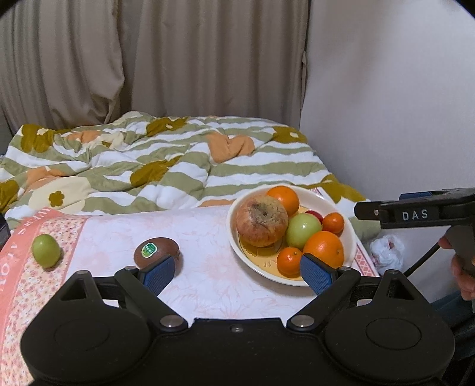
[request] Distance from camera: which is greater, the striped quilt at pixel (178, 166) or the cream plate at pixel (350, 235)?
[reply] the striped quilt
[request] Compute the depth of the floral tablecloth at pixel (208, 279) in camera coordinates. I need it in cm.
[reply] 27.8 centimeters
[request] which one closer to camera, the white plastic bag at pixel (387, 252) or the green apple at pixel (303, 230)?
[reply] the green apple
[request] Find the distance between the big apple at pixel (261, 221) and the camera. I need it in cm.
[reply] 27.8 centimeters
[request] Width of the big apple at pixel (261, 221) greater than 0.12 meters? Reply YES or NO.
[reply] NO
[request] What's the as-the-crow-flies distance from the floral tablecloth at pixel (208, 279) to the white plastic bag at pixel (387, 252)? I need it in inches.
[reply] 27.1 inches
